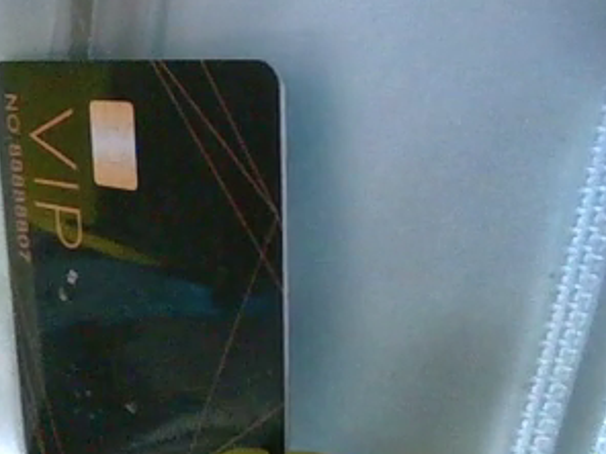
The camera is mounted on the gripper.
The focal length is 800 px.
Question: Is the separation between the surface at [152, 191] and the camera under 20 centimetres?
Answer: Yes.

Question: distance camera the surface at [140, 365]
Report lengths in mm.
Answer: 109 millimetres.

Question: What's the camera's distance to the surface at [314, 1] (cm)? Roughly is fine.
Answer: 10 centimetres.

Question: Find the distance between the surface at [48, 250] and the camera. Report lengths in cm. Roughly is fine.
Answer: 11 centimetres.

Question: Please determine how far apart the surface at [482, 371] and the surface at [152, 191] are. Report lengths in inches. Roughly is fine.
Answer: 2 inches.

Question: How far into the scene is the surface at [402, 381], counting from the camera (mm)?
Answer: 104 millimetres.

